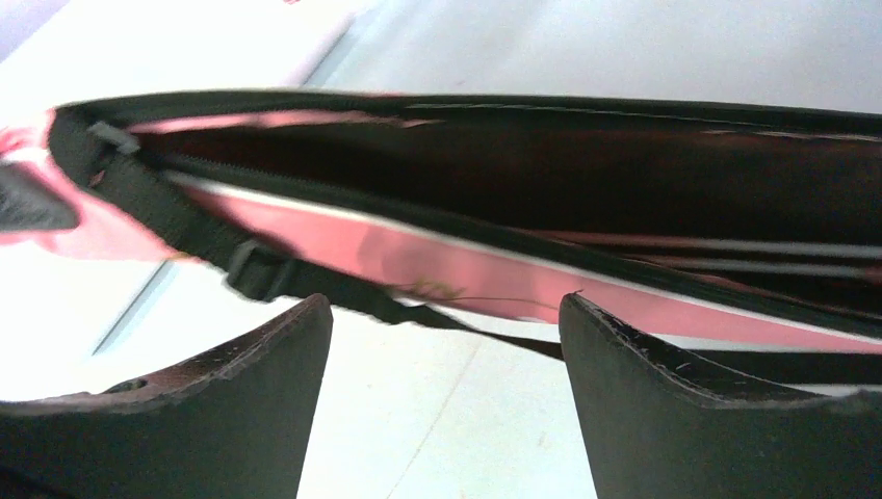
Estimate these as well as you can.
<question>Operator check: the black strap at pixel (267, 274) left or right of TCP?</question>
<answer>left</answer>
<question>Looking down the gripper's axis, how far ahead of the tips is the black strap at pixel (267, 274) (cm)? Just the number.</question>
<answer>1.5</answer>
